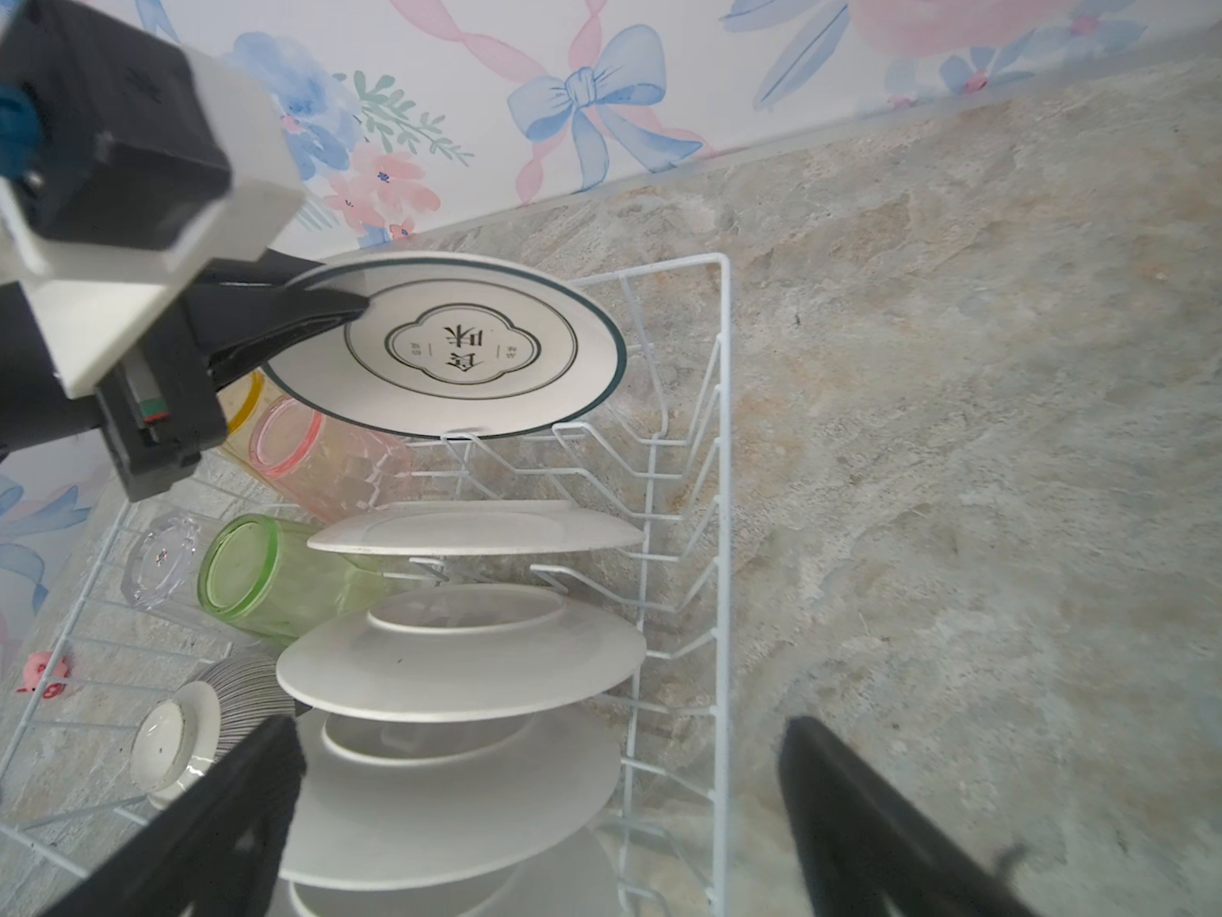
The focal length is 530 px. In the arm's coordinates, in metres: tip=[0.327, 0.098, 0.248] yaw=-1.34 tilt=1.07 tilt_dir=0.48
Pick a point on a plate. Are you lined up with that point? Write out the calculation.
Plate: at (471, 651)
Going straight down, the gripper lands at: (716, 769)
Gap right in the image ≈ -0.071 m
Gap up in the image ≈ 0.038 m
Image right, in the arm's axes = (cos(yaw), sin(yaw)) = (cos(-1.34), sin(-1.34)) = (0.229, -0.973)
Image up, in the arm's axes = (-sin(yaw), cos(yaw)) = (0.973, 0.229)
Move = gap right * image right + gap up * image up = -0.071 * (0.229, -0.973) + 0.038 * (0.973, 0.229) = (0.021, 0.078) m
Goal = tip + move = (0.327, 0.098) + (0.021, 0.078) = (0.348, 0.176) m
Distance to move = sqrt(0.021^2 + 0.078^2) = 0.081 m
Lined up (within 0.02 m)? 0.081 >= 0.02, so no
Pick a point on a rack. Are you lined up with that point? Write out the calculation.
Rack: at (640, 459)
Going straight down, the gripper lands at: (716, 769)
Gap right in the image ≈ -0.021 m
Gap up in the image ≈ 0.177 m
Image right, in the arm's axes = (cos(yaw), sin(yaw)) = (cos(-1.34), sin(-1.34)) = (0.229, -0.973)
Image up, in the arm's axes = (-sin(yaw), cos(yaw)) = (0.973, 0.229)
Move = gap right * image right + gap up * image up = -0.021 * (0.229, -0.973) + 0.177 * (0.973, 0.229) = (0.167, 0.061) m
Goal = tip + move = (0.327, 0.098) + (0.167, 0.061) = (0.494, 0.159) m
Distance to move = sqrt(0.167^2 + 0.061^2) = 0.178 m
Lined up (within 0.02 m)? 0.178 >= 0.02, so no
